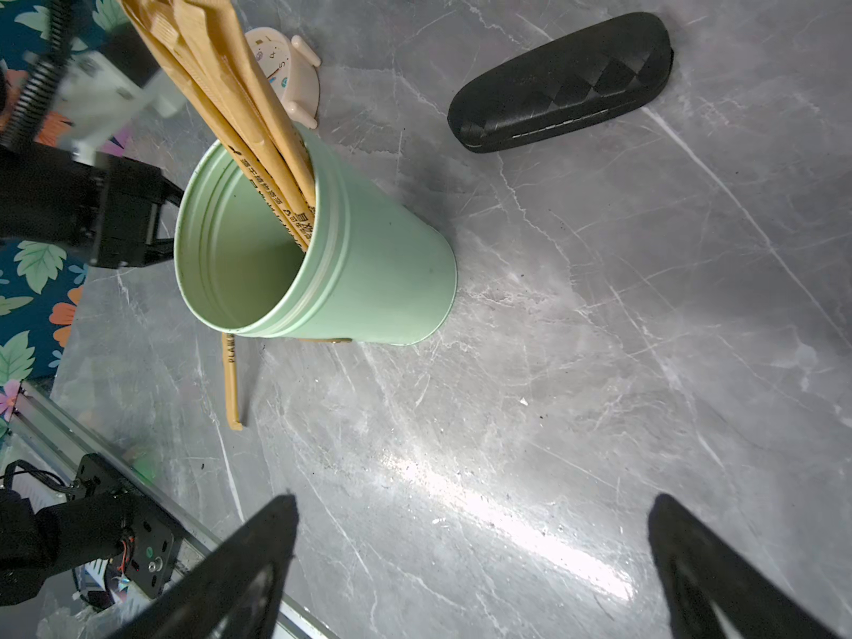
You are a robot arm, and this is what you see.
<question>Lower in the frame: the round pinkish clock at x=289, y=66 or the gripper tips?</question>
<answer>The gripper tips.</answer>
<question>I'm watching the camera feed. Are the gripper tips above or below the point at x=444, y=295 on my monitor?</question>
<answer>Below.</answer>
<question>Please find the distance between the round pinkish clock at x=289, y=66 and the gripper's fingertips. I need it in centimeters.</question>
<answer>42.5 centimeters.</answer>
